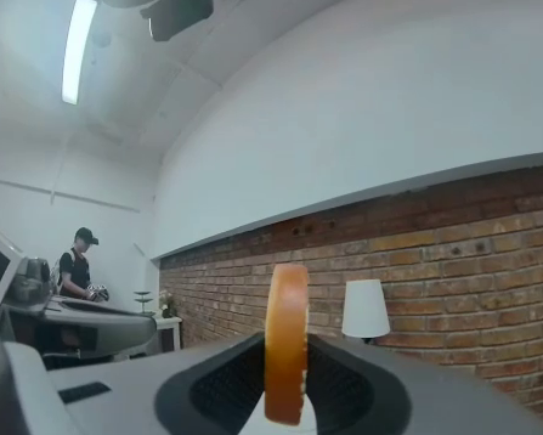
> Which object has the greater depth, the spot at pixel [201, 266] or the spot at pixel [164, 106]?
the spot at pixel [164, 106]
> Which object has the greater depth, the spot at pixel [418, 216] or the spot at pixel [158, 314]?
the spot at pixel [158, 314]
> Which object has the greater depth, the spot at pixel [287, 102] or the spot at pixel [228, 400]?
the spot at pixel [287, 102]
> depth of the spot at pixel [192, 220]
Don't use digits.
one hundred thirty-eight centimetres
> Tell me the distance between the spot at pixel [201, 266] and the spot at pixel [287, 102]. Don't use digits.
one hundred twenty-nine centimetres
> Tell me how far it is between the spot at pixel [164, 106] and the spot at pixel [192, 220]. Don't use digits.
one hundred fifty-one centimetres
